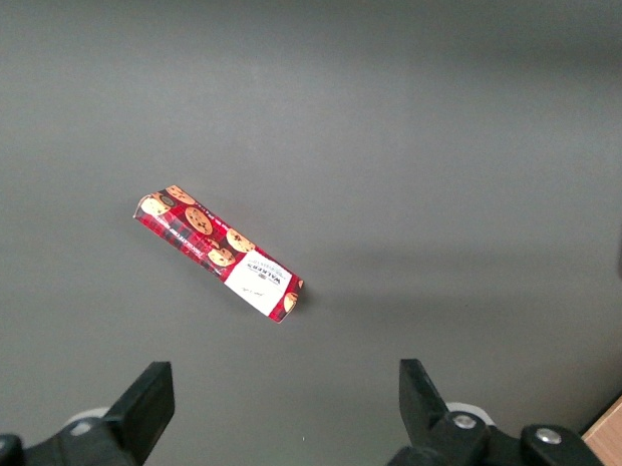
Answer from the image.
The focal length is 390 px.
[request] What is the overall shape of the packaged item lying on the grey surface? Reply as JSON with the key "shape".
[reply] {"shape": "rectangular box"}
[request] Which sits in front relative to the camera, the spot at (120, 431) or the cookie box @ (219, 253)?
[reply] spot at (120, 431)
[request] Kindly provide the distance between the cookie box @ (219, 253) and the spot at (120, 431). [cm] Round it. Just the number.
[reply] 40
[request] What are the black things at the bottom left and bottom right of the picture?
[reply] Your gripper's fingers
[request] I'm trying to figure out if the spot at (254, 328) or the spot at (164, 399) is closer to the camera. Which?
[reply] spot at (164, 399)
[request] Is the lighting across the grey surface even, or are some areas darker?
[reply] Uneven, some darker areas
[request] Between the spot at (70, 42) and the spot at (202, 364), which is nearer the lens?
[reply] spot at (70, 42)
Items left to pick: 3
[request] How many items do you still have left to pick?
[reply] There are 3 items left to pick.
